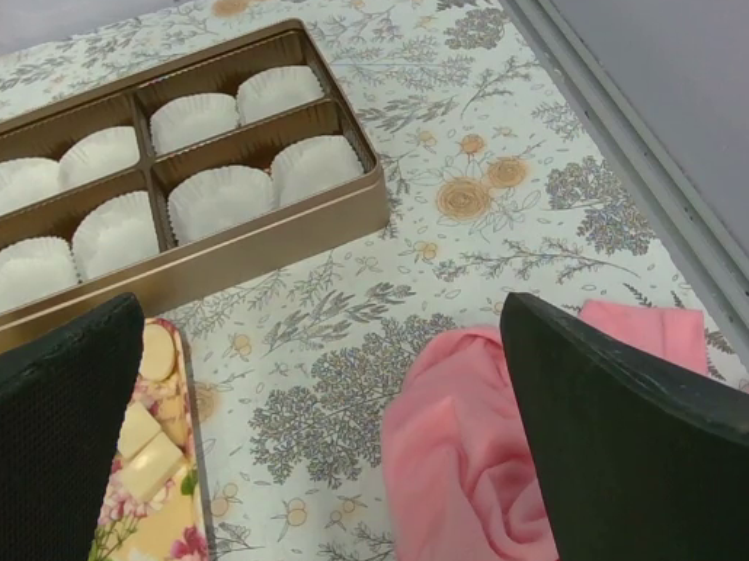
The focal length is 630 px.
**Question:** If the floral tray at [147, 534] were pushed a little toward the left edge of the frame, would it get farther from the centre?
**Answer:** yes

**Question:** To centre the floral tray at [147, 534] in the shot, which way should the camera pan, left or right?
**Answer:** left

